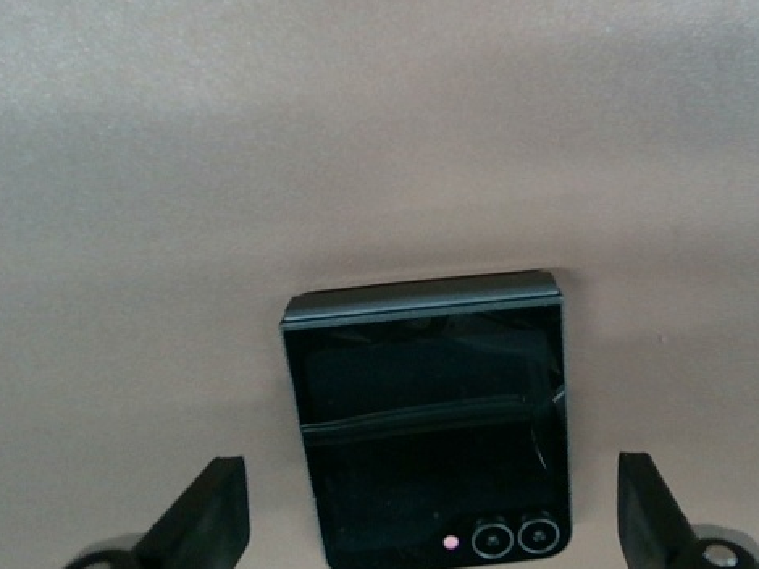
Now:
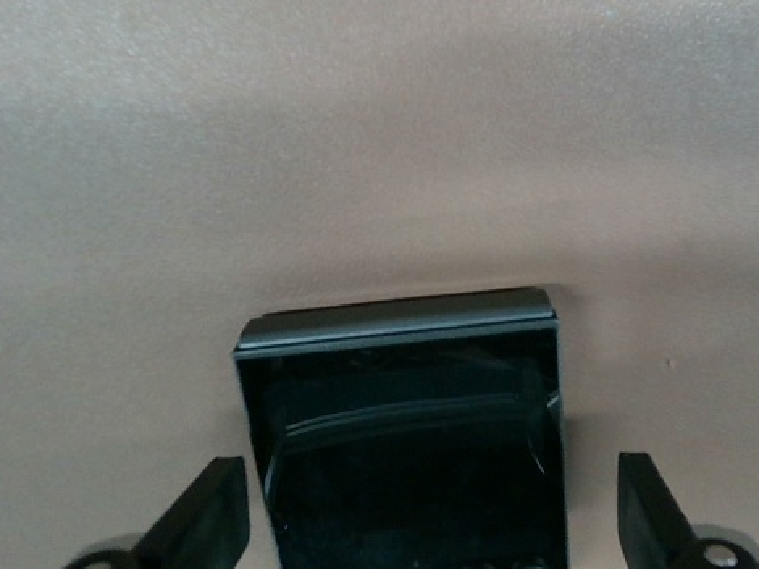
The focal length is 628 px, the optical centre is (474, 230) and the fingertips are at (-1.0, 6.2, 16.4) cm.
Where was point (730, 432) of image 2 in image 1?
[717, 402]
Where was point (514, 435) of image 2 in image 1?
[523, 401]
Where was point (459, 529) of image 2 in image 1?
[475, 484]
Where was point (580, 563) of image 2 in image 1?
[581, 519]
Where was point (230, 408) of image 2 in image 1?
[275, 375]
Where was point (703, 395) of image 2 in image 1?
[692, 368]
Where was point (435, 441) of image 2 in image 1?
[454, 405]
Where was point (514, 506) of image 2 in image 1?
[523, 464]
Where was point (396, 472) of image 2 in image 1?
[420, 432]
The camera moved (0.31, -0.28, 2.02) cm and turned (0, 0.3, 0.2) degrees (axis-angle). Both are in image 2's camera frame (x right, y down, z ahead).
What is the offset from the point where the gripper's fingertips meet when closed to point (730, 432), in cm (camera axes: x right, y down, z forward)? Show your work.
In image 1: (717, 402)
Lens distortion: small
With the camera's turn undone = (717, 402) rotated by (0, -0.3, -0.2) degrees = (714, 401)
Parallax in y = 401 - 432 = -31 px
Pixels from centre = 401 - 230 = 171 px
Depth = (focal length * move down - pixels from centre * move ahead) / parallax = (628 * (-0.28) - 171 * 2.02) / (-31) = (-175.84 - 345.42) / (-31) = -521.26 / (-31) = 16.8 cm
Right of the camera = (x - centre x) * depth / focal length = (730 - 474) * 16.8 / 628 = 6.8 cm
Down from the camera = (y - centre y) * depth / focal length = (432 - 230) * 16.8 / 628 = 5.4 cm
Offset = (right, down, depth) - fingertips = (6.8, 5.4, 16.8) - (-1.0, 6.2, 16.4) = (7.8, -0.8, 0.4) cm
If I closed now, would that point be between the fingertips? no
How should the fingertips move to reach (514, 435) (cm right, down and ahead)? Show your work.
In image 1: (523, 401)
Lens distortion: small
With the camera's turn undone = (523, 401) rotated by (0, -0.3, -0.2) degrees = (520, 401)
Parallax in y = 401 - 435 = -34 px
Pixels from centre = 401 - 230 = 171 px
Depth = (focal length * move down - pixels from centre * move ahead) / parallax = (628 * (-0.28) - 171 * 2.02) / (-34) = (-175.84 - 345.42) / (-34) = -521.26 / (-34) = 15.3 cm
Right of the camera = (x - centre x) * depth / focal length = (514 - 474) * 15.3 / 628 = 1.0 cm
Down from the camera = (y - centre y) * depth / focal length = (435 - 230) * 15.3 / 628 = 5.0 cm
Offset = (right, down, depth) - fingertips = (1.0, 5.0, 15.3) - (-1.0, 6.2, 16.4) = (2.0, -1.2, -1.1) cm
If I closed now, would that point be between the fingertips? maybe
